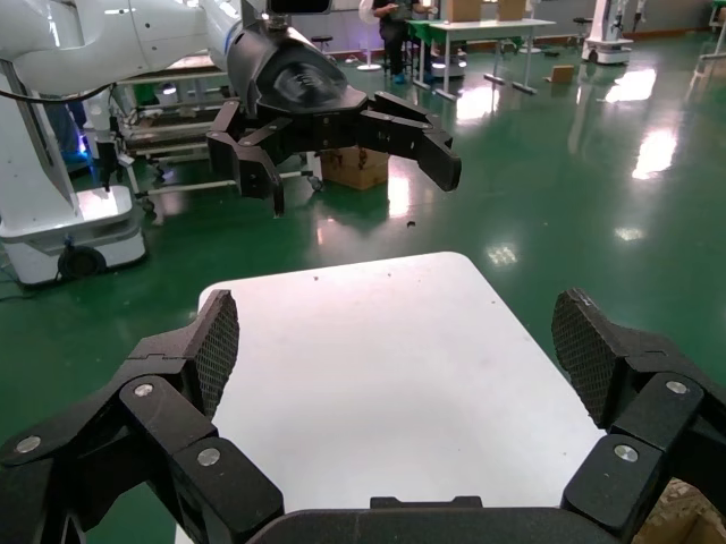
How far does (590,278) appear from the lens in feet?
7.255

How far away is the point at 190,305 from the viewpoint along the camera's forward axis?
2.135 meters

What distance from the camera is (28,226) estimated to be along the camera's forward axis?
2028mm

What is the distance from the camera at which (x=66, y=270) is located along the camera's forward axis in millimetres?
2268

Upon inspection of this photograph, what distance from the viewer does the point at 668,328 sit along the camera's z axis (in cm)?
189.9
